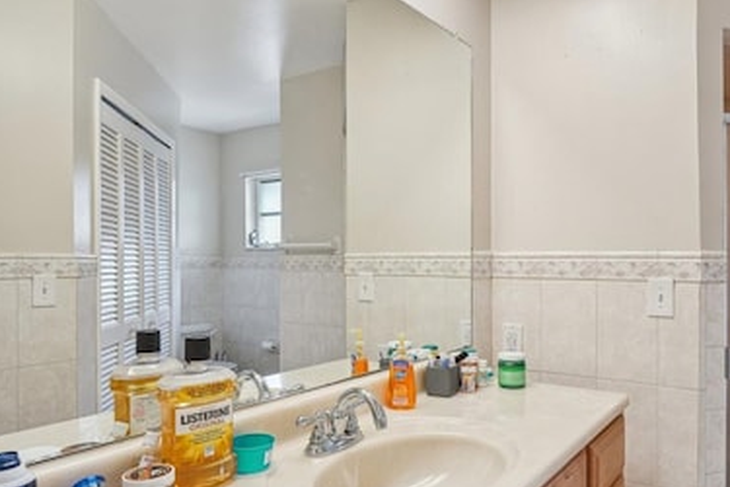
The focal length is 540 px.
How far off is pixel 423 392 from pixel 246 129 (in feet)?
2.76

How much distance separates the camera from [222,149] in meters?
1.18

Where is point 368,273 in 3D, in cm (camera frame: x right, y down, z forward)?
(2, 9, 153)

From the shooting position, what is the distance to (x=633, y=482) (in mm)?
1572

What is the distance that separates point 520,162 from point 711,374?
911 mm

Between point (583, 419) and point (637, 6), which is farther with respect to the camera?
point (637, 6)

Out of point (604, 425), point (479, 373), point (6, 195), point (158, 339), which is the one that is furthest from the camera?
point (479, 373)

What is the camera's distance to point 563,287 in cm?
171

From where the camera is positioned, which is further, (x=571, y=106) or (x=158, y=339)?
(x=571, y=106)

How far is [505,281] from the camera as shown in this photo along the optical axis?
1.85 metres

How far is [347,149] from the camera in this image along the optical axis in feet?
4.79

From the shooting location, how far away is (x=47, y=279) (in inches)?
35.2

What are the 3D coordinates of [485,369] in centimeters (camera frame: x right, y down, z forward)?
(38, 38, 160)

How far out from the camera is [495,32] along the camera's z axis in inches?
74.8

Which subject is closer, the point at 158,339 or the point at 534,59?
the point at 158,339

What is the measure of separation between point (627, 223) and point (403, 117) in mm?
762

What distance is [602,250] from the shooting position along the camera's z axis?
162 centimetres

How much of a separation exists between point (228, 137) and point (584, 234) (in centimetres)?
111

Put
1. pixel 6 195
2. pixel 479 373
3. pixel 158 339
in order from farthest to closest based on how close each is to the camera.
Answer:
pixel 479 373, pixel 158 339, pixel 6 195

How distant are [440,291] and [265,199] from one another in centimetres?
71

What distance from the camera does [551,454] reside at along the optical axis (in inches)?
40.2

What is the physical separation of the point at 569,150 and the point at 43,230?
1426 mm

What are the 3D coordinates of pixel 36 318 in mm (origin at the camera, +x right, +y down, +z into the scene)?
(-468, 112, 884)
